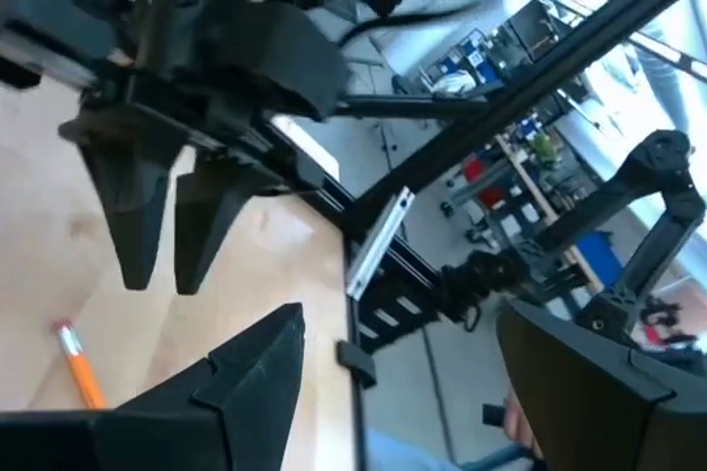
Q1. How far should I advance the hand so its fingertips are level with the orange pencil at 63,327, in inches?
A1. About 3.9 inches

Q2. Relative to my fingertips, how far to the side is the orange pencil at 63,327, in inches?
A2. 6.7 inches to the left

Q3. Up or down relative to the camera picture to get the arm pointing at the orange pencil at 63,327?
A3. Down

